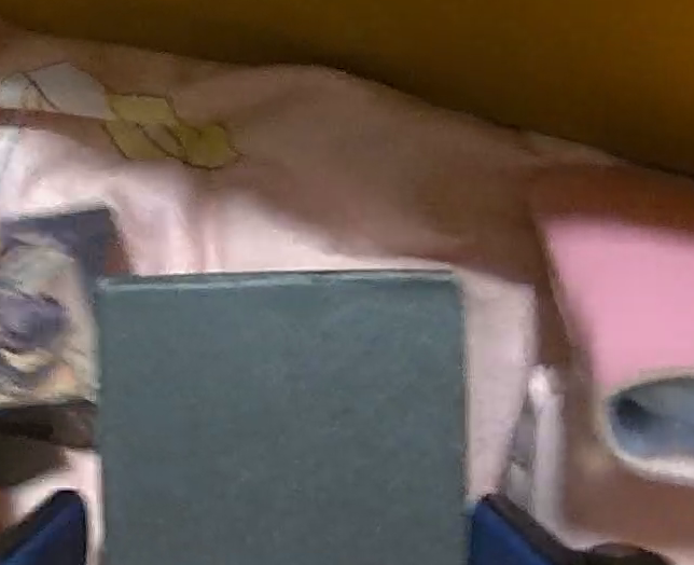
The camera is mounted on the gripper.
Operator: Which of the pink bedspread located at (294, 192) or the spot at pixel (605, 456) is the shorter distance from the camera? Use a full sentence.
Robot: In the depth comparison of the pink bedspread located at (294, 192) and the spot at pixel (605, 456), the closer one is the spot at pixel (605, 456).
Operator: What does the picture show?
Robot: A plain grey-green, box-like object sits between two dark blue gripper tips on pale pink fabric, with a pink object on the right and a patterned item on the left.
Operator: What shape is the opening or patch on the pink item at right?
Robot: Rounded oval
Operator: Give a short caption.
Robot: Grey-green square object on pink fabric
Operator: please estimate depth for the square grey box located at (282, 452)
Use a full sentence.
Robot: The depth at the square grey box located at (282, 452) is 12.8 centimeters.
